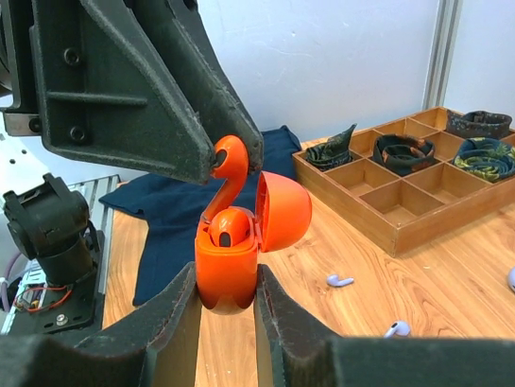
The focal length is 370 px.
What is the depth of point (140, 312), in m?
0.093
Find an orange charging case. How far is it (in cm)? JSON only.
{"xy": [231, 236], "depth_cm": 11.3}
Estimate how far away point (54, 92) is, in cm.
14.2
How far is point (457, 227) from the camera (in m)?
0.509
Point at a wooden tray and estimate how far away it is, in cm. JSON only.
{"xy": [402, 213], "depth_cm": 54.9}
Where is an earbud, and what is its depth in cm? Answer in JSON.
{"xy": [400, 328], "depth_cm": 38.4}
